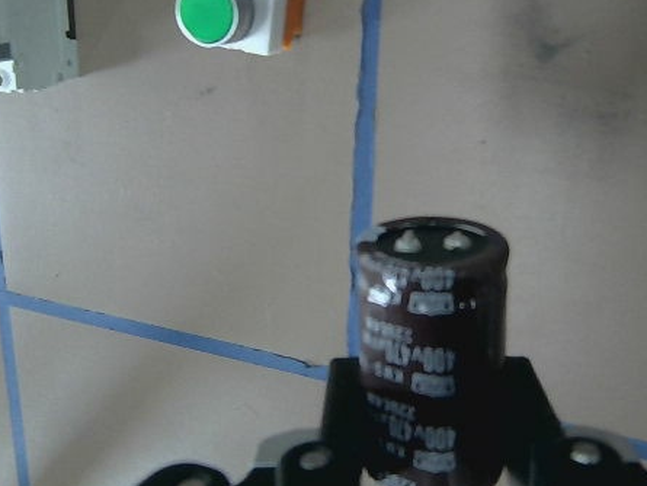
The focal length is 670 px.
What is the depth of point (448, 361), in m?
0.122
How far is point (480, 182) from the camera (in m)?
0.307
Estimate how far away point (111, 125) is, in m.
0.364
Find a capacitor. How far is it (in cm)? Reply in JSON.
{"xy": [432, 285], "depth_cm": 11.9}
